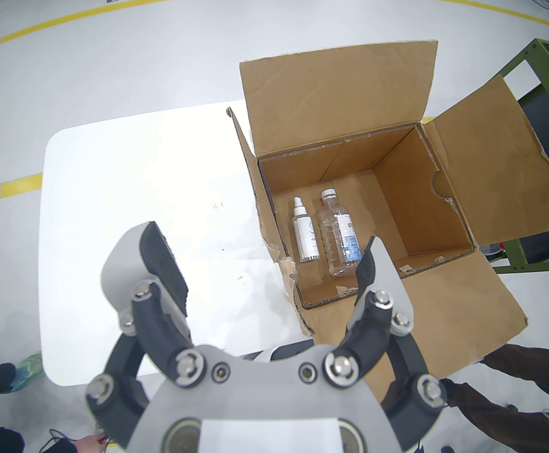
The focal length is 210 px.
[request] Give me the range from the camera to the box near (429, 300).
(A) 138 mm
(B) 266 mm
[reply] B
[request] Give me the range from the camera to the spot at pixel (472, 274).
(A) 281 mm
(B) 161 mm
[reply] A
[request] Give me the range from the camera to the spot at pixel (200, 130).
(A) 503 mm
(B) 354 mm
(C) 1012 mm
(D) 713 mm
[reply] A
[request] Give me the range from the camera to the spray bottle near (305, 236).
(A) 415 mm
(B) 820 mm
[reply] A
[request] Give me the range from the camera to the spot at pixel (464, 171).
(A) 309 mm
(B) 982 mm
(C) 551 mm
(D) 1752 mm
[reply] A
[request] Give me the range from the camera to the spot at pixel (188, 152).
(A) 294 mm
(B) 488 mm
[reply] B
[request] Range to the spot at pixel (195, 159)?
(A) 1060 mm
(B) 485 mm
[reply] B
[request] is the spot at pixel (147, 331) further away than 50 mm from cam
(A) Yes
(B) No
[reply] A
